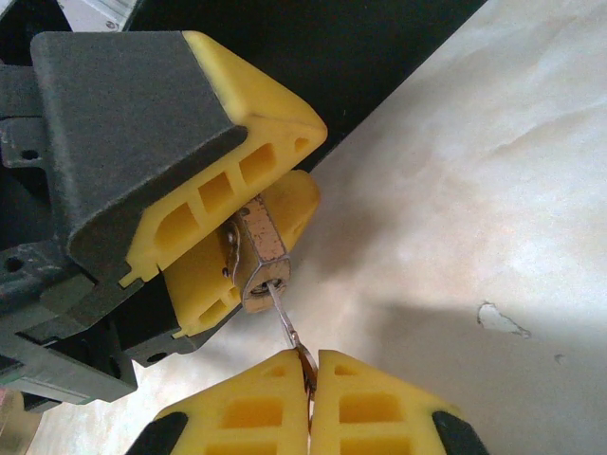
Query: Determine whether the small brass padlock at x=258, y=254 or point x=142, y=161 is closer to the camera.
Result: Point x=142, y=161 is closer to the camera.
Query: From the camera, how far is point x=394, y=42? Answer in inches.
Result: The depth is 5.0 inches.
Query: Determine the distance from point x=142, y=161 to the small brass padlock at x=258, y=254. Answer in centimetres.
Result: Just about 3.4 centimetres.
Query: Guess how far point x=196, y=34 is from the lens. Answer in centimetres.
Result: The camera is 8.8 centimetres from point x=196, y=34.
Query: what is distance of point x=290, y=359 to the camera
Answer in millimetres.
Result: 84 millimetres, roughly.
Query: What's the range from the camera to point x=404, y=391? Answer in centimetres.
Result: Depth: 7.0 centimetres.
